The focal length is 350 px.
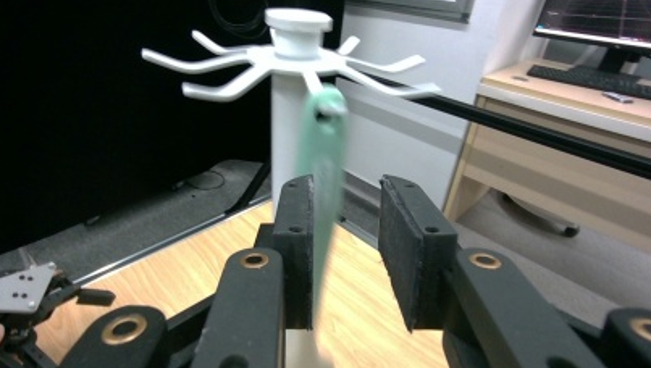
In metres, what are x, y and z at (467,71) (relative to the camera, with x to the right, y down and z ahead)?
(0.528, -0.417, 1.310)

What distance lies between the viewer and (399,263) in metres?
0.087

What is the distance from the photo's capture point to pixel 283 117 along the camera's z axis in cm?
15.0

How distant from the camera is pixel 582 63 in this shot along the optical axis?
160.9 cm

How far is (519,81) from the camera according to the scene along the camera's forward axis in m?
1.257

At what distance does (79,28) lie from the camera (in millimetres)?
1073

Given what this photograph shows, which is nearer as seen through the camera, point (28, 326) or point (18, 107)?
point (28, 326)

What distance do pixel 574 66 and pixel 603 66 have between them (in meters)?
0.093

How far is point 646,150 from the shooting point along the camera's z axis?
104.2 cm

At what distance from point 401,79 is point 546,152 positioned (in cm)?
62.4

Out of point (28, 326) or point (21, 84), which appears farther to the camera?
point (21, 84)

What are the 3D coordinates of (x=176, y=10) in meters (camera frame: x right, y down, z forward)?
(-0.548, -0.640, 1.270)

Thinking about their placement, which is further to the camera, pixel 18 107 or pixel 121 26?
pixel 121 26

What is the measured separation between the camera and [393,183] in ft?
0.321

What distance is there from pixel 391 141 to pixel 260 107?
685 mm

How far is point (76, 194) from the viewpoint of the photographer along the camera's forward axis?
1.309m

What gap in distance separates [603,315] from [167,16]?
1.953 m

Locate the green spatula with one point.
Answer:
(323,183)
